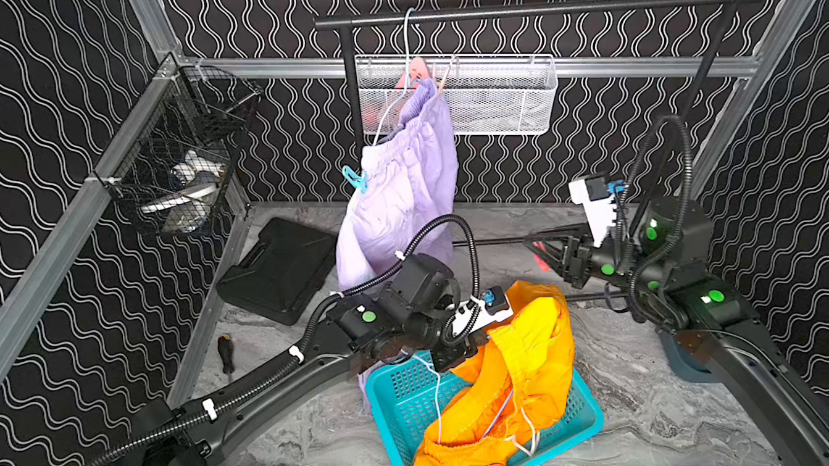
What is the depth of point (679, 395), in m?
0.910
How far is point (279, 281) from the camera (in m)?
1.005
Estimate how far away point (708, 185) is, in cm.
116.2
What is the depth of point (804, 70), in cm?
84.8
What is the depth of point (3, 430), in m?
0.581
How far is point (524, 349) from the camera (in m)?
0.719
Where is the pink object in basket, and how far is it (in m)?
(418, 70), 0.901 m
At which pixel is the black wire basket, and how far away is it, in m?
(174, 175), 0.858 m
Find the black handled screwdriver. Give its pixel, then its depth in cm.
(225, 345), 95.9 cm
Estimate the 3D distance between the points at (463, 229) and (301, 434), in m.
0.528
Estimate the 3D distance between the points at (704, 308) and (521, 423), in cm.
38.3
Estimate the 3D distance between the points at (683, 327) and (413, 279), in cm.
31.2
